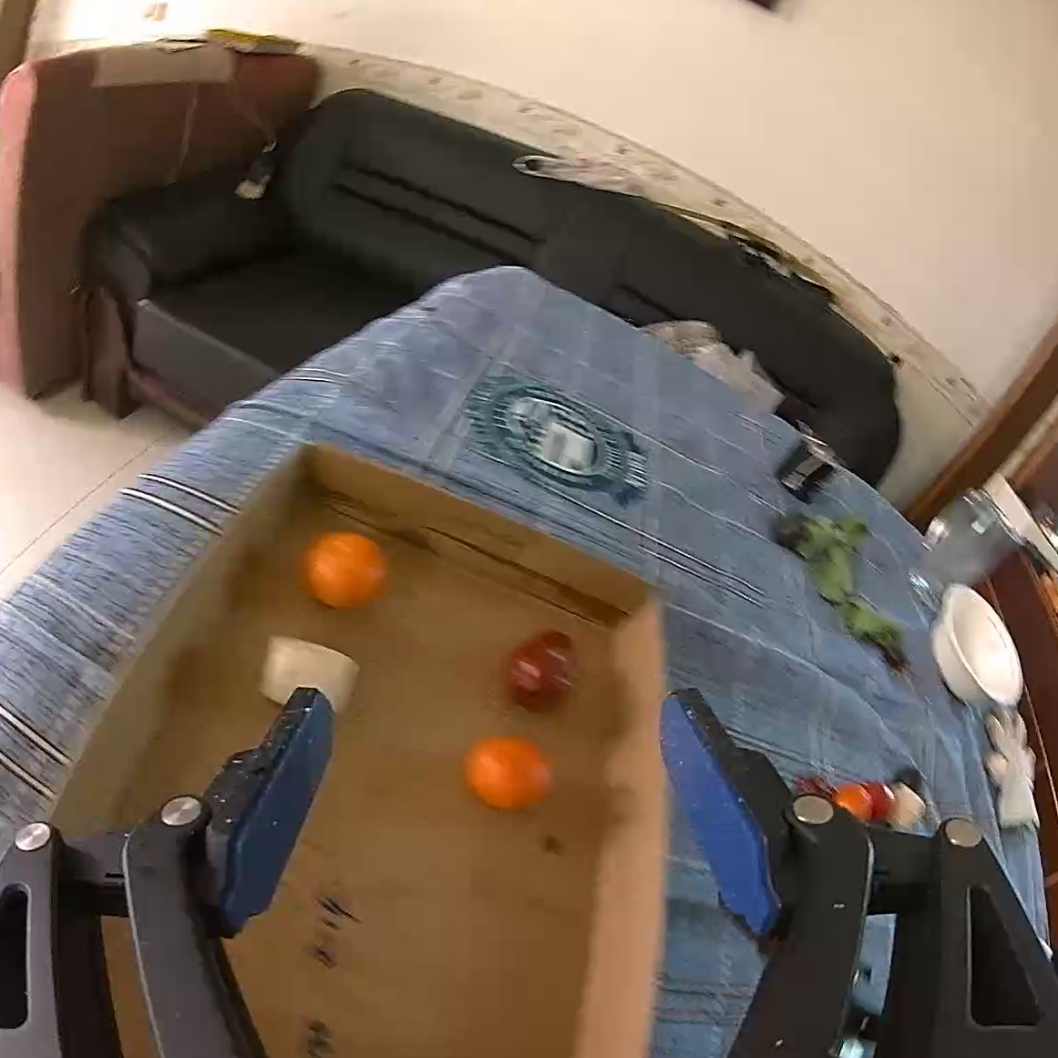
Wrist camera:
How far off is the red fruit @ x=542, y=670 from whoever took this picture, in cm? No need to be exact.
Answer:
25 centimetres
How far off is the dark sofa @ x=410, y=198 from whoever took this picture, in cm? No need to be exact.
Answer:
121 centimetres
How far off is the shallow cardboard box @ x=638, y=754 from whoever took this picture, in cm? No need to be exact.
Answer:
24 centimetres
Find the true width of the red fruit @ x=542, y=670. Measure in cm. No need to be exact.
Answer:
3 centimetres
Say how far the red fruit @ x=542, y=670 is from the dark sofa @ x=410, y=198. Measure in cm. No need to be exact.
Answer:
137 centimetres
